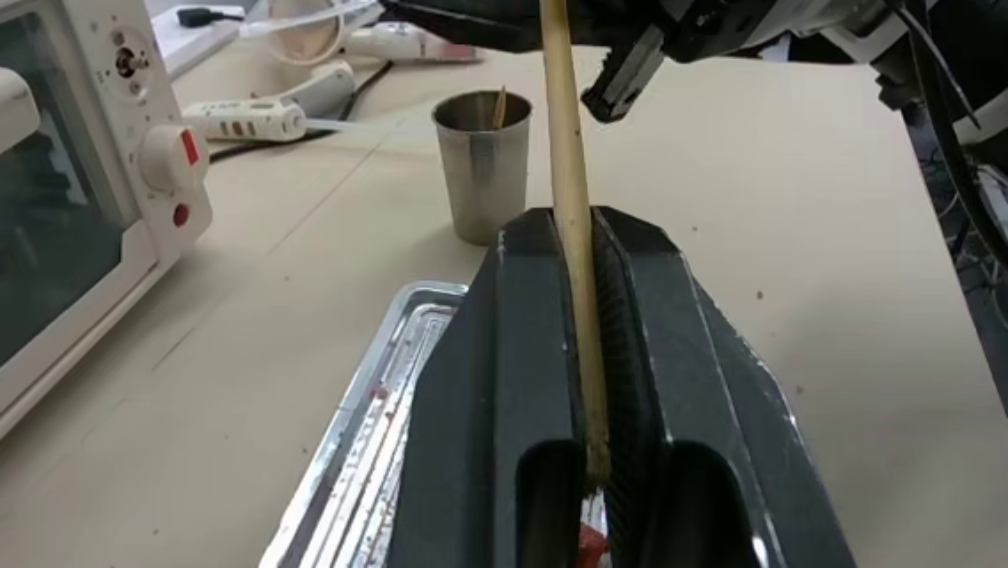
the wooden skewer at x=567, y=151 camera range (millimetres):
100
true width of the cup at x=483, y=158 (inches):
2
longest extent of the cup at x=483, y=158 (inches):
4
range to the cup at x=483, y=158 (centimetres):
41
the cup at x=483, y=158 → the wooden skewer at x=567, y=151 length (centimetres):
31
